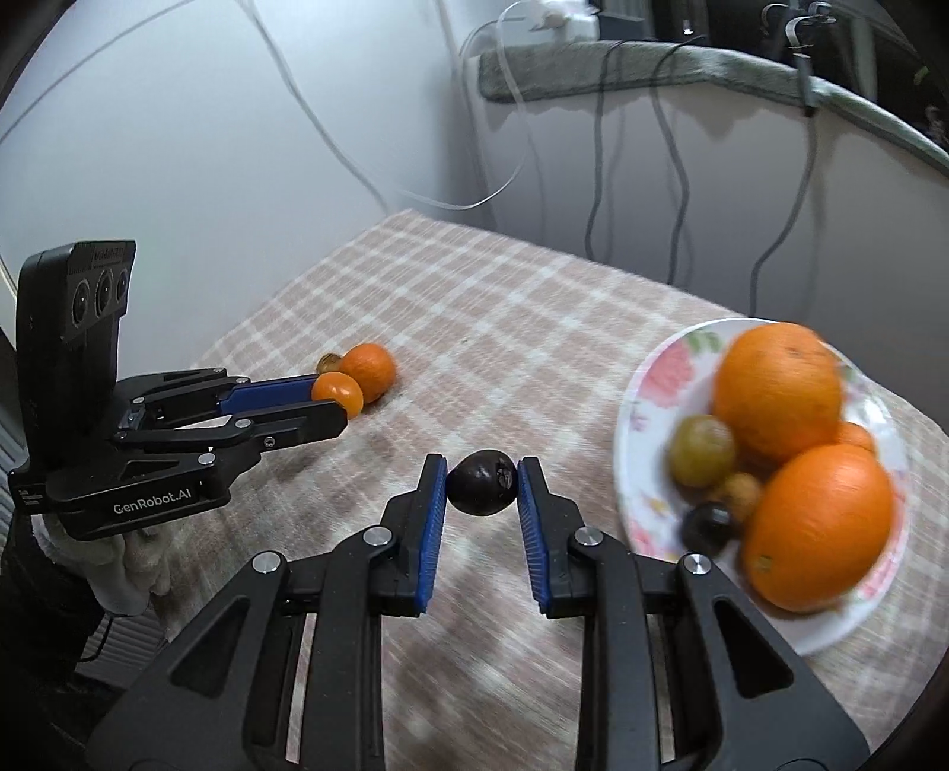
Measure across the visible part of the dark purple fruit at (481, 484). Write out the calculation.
Real span: about 2.2 cm
Edge pixels: (481, 450), (481, 516)
Apparent span = 516 - 450 = 66 px
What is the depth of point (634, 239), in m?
0.431
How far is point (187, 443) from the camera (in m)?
0.105
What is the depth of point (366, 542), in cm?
7.4
